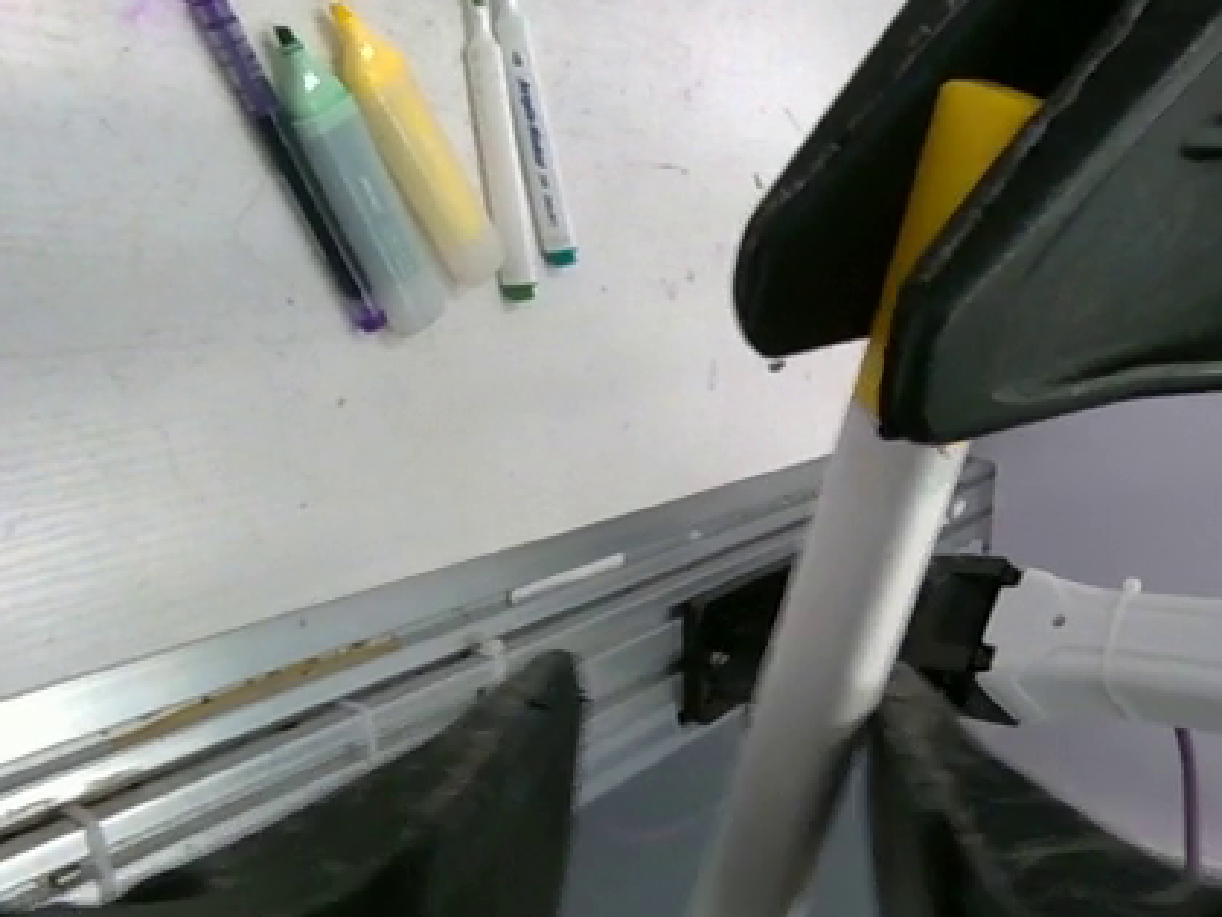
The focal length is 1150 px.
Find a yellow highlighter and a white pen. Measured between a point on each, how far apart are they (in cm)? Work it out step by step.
Yellow highlighter: pixel (426, 170), depth ≈ 39.1 cm
White pen: pixel (510, 30), depth ≈ 41.9 cm
Offset in the image plane ≈ 6.5 cm
Depth offset = 41.9 - 39.1 = 2.8 cm
Straight-line distance = sqrt(offset in the image plane^2 + depth offset^2) = sqrt(6.5^2 + 2.8^2) = 7.1 cm
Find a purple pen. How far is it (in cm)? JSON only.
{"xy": [228, 39], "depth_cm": 33.4}
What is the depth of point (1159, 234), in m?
0.101
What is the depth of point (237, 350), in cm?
35.7
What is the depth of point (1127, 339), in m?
0.106
